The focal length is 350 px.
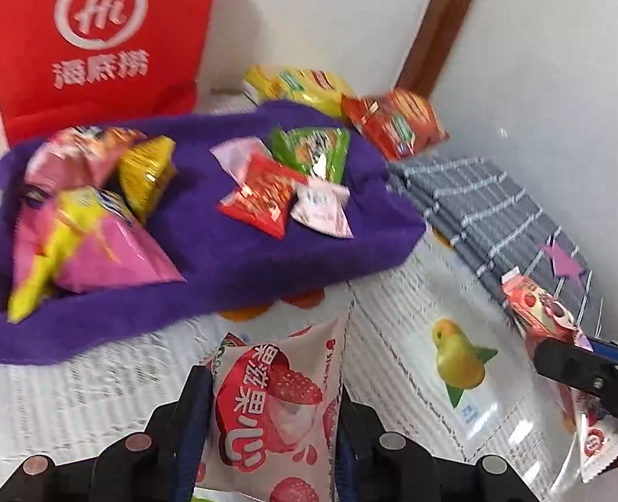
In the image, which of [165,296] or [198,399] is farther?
[165,296]

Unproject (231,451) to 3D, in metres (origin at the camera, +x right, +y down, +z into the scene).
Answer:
(-0.022, 0.059, 0.089)

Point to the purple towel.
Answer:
(213,256)

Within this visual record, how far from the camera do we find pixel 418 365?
240 mm

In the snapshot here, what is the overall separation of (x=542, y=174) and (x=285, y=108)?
0.46m

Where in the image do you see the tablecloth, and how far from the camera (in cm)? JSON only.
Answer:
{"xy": [99, 404], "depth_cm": 15.5}

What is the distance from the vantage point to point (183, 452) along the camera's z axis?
0.230 ft

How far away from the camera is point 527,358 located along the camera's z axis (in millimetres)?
282

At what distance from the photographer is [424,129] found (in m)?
0.49

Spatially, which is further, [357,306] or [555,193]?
[555,193]

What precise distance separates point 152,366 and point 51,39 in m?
0.30

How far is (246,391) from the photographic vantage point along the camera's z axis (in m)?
0.10

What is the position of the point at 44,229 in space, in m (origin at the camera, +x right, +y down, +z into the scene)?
(-0.167, -0.019, 0.176)

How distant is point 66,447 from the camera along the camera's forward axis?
0.13 m

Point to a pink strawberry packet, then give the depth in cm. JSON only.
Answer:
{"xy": [276, 421], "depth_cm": 9.0}

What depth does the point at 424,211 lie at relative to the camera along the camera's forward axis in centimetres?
37.5

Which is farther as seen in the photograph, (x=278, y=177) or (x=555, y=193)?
(x=555, y=193)

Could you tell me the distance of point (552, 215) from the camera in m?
0.51

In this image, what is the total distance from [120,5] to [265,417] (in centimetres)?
34.4

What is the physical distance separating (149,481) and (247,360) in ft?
0.16
